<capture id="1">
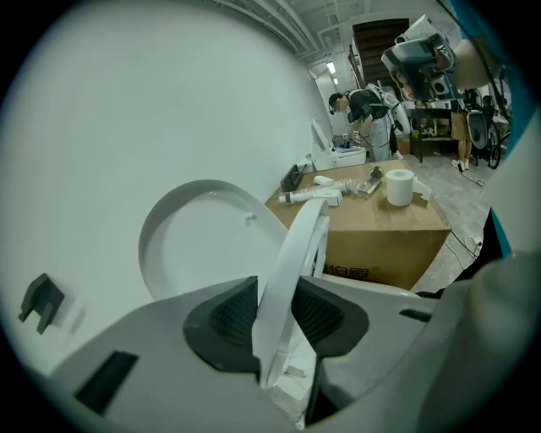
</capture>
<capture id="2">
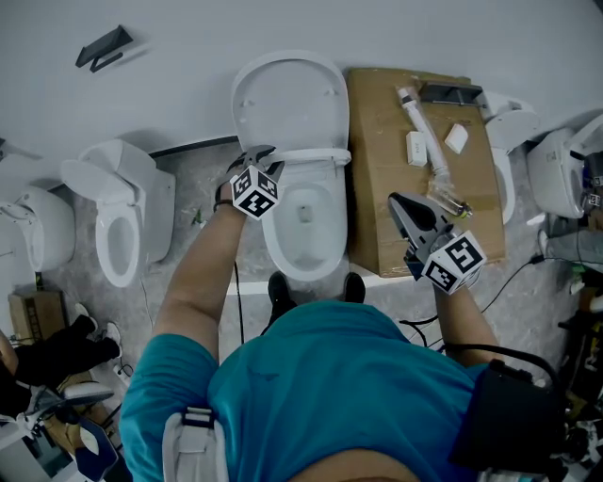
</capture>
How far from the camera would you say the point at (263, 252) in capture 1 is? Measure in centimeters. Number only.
37.8
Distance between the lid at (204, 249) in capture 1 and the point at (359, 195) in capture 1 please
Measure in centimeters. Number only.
58.9
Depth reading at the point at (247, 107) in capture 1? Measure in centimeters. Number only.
66.2
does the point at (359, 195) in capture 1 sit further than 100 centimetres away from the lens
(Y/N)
N.
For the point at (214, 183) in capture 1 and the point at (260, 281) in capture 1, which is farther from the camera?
point at (260, 281) in capture 1
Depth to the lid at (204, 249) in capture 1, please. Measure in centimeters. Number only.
25.7
